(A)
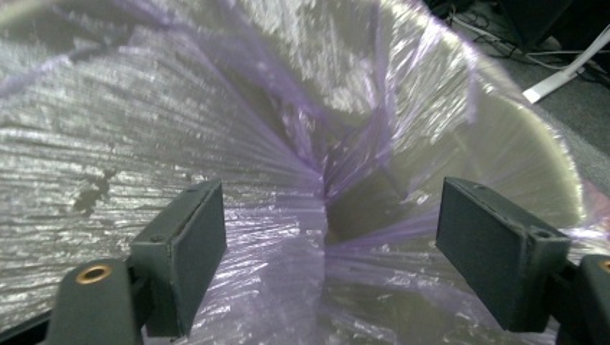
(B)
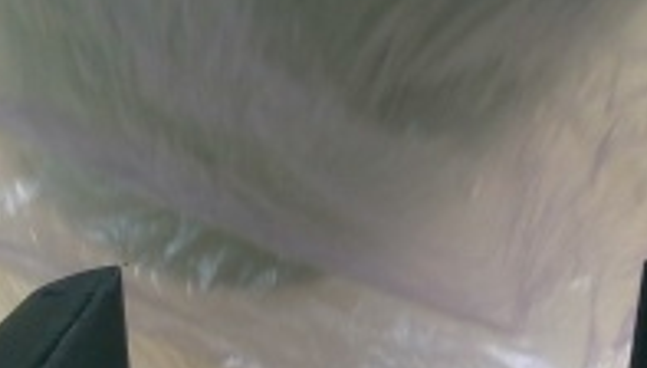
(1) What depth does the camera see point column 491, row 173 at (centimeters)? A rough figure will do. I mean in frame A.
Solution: 11
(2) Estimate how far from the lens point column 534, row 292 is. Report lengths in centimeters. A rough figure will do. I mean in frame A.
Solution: 6
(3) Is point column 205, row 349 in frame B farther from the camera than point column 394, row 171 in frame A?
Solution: Yes
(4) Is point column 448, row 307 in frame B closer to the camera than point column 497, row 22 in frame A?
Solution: Yes
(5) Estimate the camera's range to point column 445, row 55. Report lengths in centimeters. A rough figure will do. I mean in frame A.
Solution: 13
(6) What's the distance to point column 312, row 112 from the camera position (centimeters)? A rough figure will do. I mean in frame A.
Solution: 17
